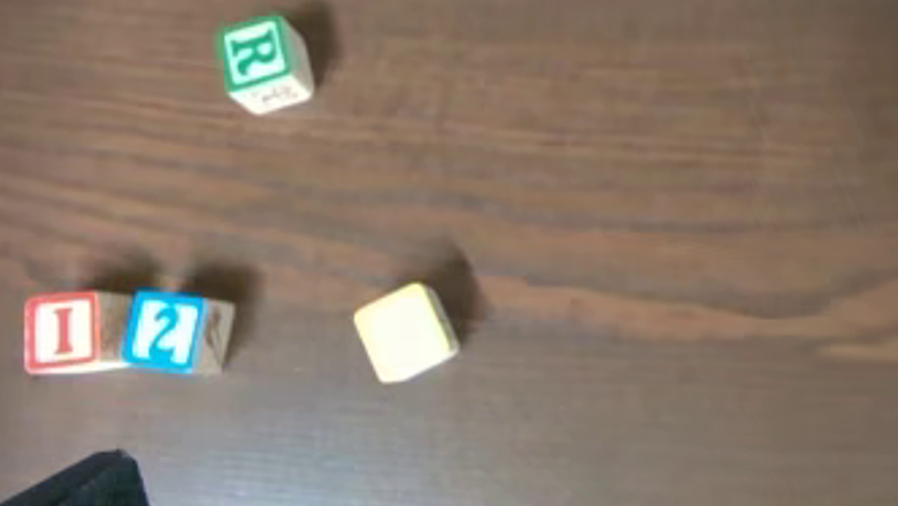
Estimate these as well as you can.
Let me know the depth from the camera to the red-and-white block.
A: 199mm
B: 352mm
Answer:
B
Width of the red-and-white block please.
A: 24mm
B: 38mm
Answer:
B
